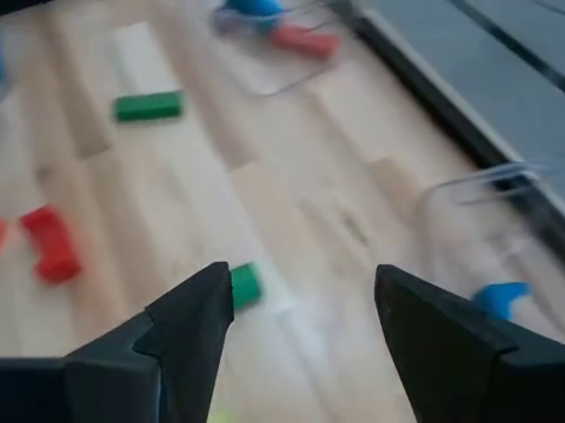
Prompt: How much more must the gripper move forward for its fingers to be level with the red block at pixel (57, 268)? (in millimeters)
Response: 181 millimeters

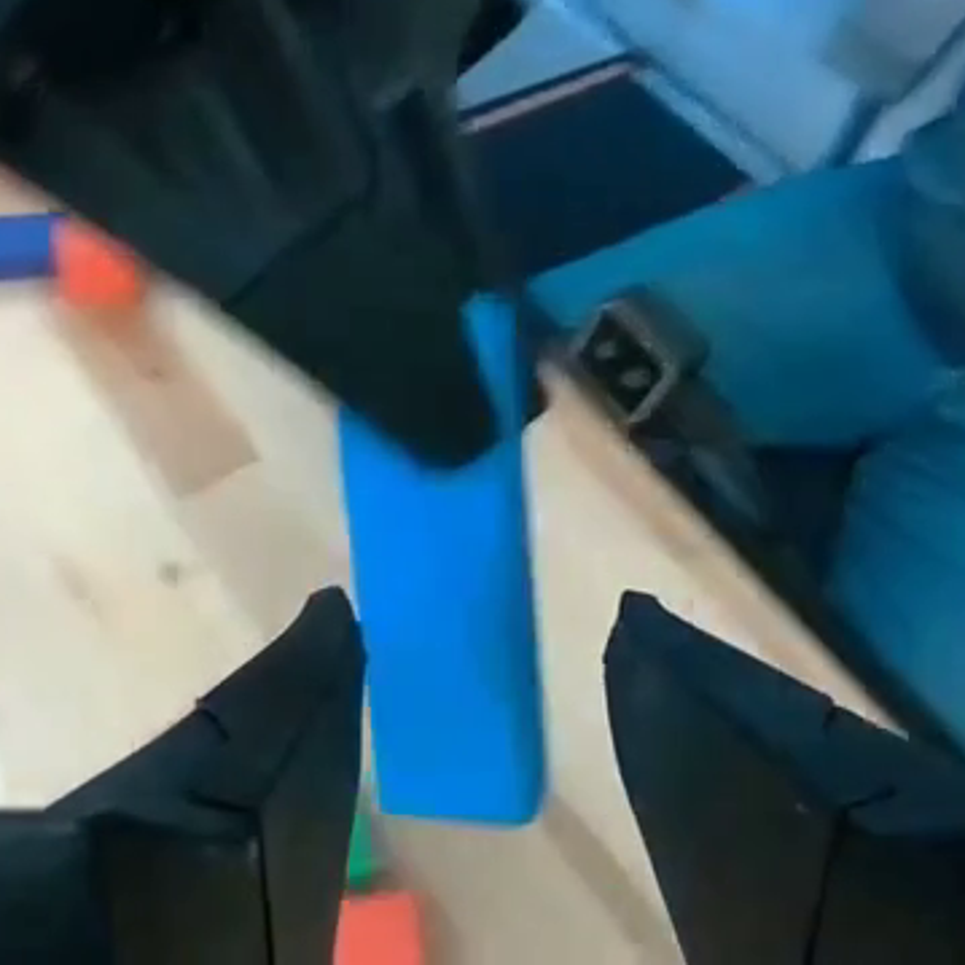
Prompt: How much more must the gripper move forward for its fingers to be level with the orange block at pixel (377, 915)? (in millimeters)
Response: 104 millimeters

